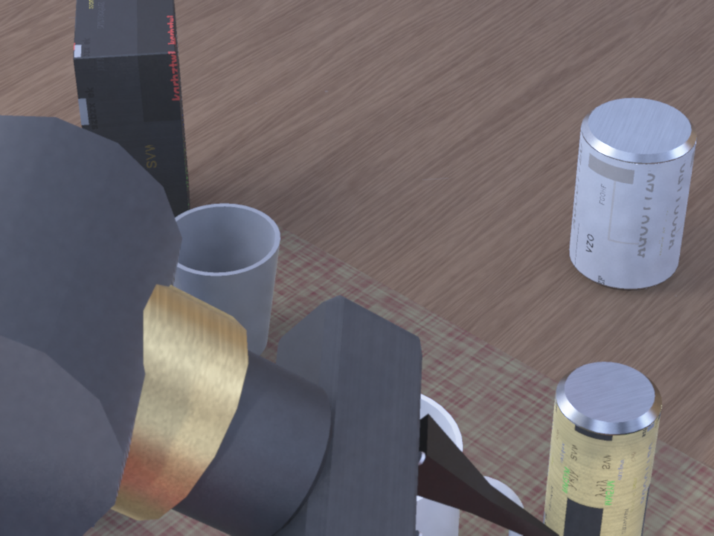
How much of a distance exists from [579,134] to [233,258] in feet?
1.085

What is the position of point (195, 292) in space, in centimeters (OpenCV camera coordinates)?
(-9.7, 1.5, 100.0)

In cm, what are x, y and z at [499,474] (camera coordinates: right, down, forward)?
(8.4, 12.1, 97.0)

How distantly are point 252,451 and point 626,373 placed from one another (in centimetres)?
34.1

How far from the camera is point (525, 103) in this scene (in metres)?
1.291

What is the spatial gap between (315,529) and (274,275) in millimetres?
479

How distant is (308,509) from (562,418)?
29.3 centimetres

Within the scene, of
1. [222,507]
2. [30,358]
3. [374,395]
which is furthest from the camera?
[374,395]

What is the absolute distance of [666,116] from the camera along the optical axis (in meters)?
1.074

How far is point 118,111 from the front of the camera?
105.0 cm

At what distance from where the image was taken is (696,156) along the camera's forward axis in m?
1.233

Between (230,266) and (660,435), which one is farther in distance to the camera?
(230,266)

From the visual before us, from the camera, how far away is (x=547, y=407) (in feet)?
3.331

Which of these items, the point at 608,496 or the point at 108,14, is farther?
the point at 108,14

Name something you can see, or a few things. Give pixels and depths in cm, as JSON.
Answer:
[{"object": "can", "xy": [631, 193], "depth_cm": 105.4}]

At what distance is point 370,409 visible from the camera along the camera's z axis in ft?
1.950

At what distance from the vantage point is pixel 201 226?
104.5 cm

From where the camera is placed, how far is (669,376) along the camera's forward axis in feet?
3.413
